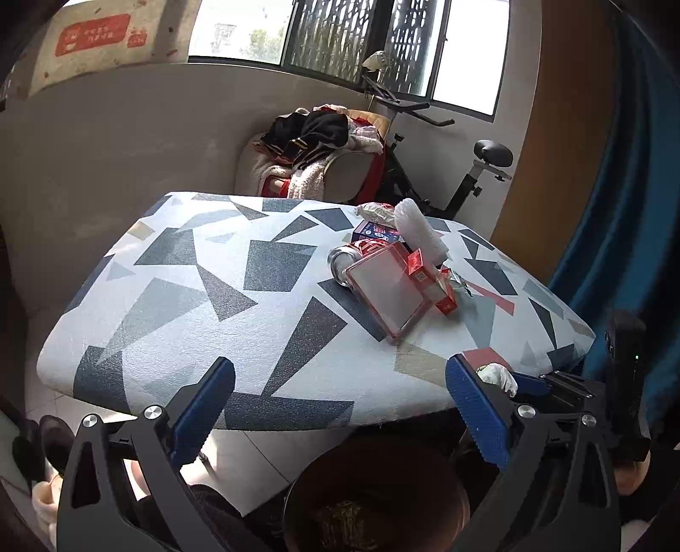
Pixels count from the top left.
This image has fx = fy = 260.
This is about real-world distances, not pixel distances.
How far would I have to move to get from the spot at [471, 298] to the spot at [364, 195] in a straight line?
approx. 90.4 centimeters
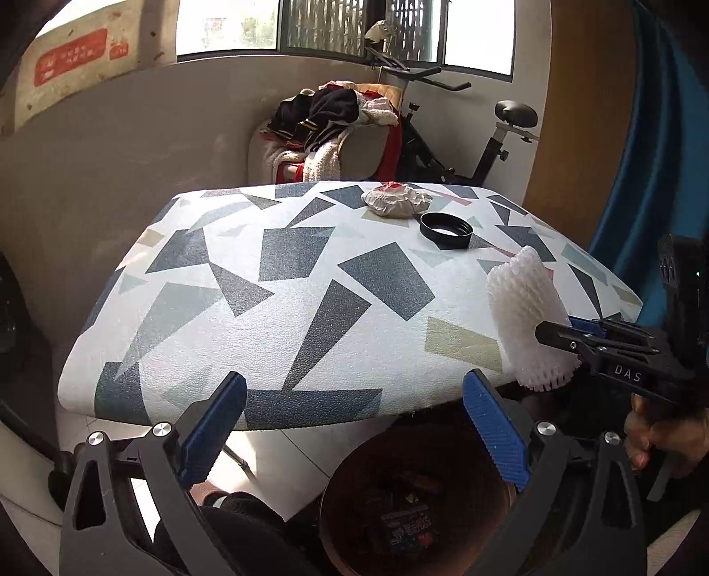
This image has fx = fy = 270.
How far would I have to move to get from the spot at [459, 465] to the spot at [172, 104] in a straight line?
approx. 144.5 centimeters
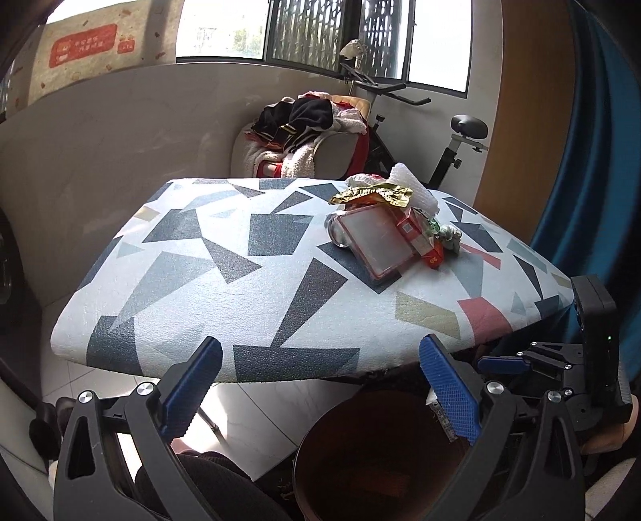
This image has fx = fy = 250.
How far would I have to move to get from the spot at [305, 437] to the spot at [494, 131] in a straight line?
approx. 102.4 centimeters
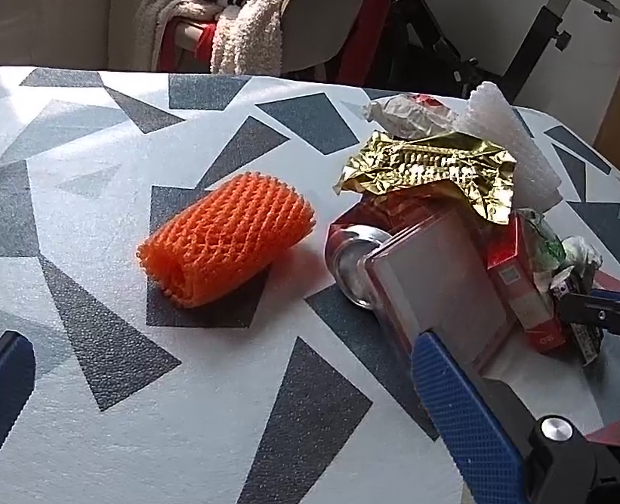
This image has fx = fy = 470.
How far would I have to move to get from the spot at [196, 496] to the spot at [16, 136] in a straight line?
approx. 37.7 centimeters
